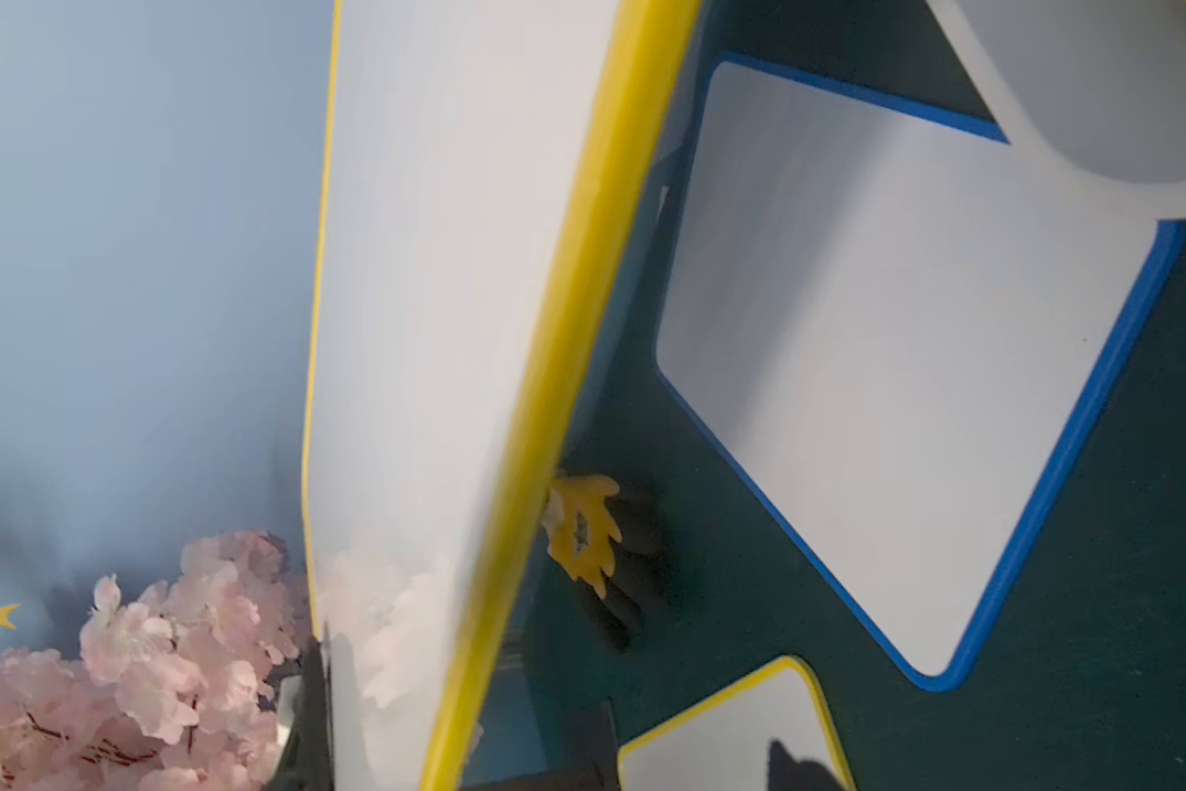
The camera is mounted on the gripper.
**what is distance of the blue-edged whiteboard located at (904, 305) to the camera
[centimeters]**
~32.7 cm

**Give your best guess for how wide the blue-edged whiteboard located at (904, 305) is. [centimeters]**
~20.0 cm

